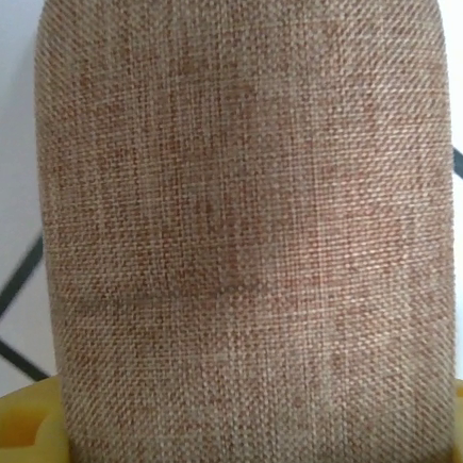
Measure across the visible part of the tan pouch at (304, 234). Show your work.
Actual span ~ 5.9 cm
Endpoints: (45, 234), (452, 234)
Span in the image = 452 - 45 = 407 px
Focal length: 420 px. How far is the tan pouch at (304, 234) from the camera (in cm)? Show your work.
Distance from the camera = focal length * actual span / span in the image = 420 * 5.9 / 407 = 6.1 cm
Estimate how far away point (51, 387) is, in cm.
8.1
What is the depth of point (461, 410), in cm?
7.2
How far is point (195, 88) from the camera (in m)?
0.06
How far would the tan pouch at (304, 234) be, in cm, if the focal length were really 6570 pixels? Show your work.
Distance from the camera = focal length * actual span / span in the image = 6570 * 5.9 / 407 = 95.2 cm
